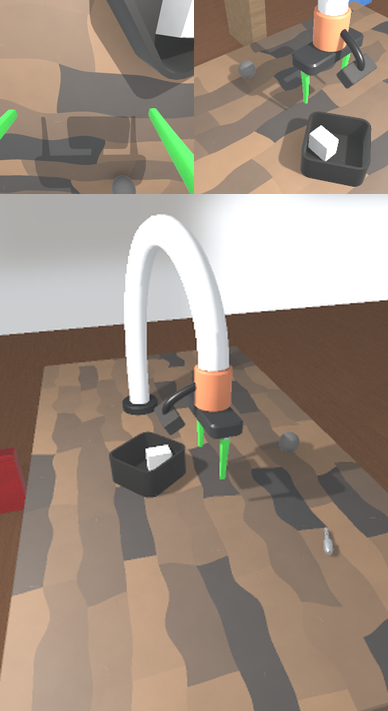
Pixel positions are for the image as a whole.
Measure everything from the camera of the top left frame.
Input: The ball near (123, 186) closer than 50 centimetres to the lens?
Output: yes
